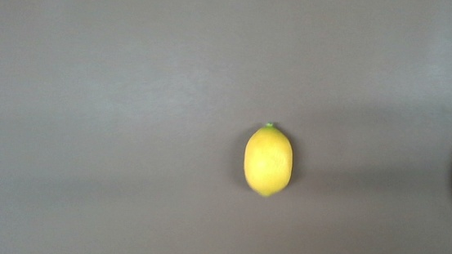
Operator: Looking at the lemon, how wide is it, in meters?
Robot: 0.060 m
Operator: How far back from the lens is the lemon, in meters?
Robot: 0.389 m
Operator: The length of the lemon is what, in meters?
Robot: 0.095 m
